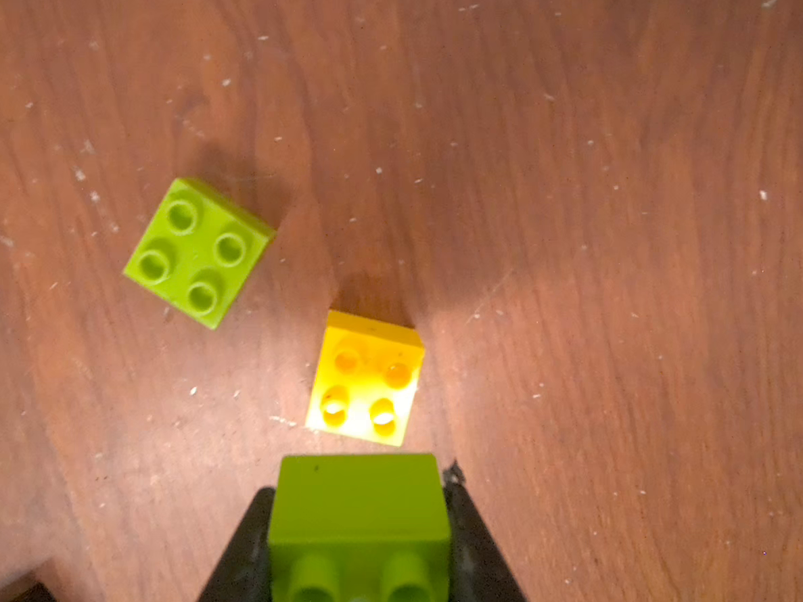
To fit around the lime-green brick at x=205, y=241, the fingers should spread 0.031m.
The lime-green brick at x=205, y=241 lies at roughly 0.134m from the camera.
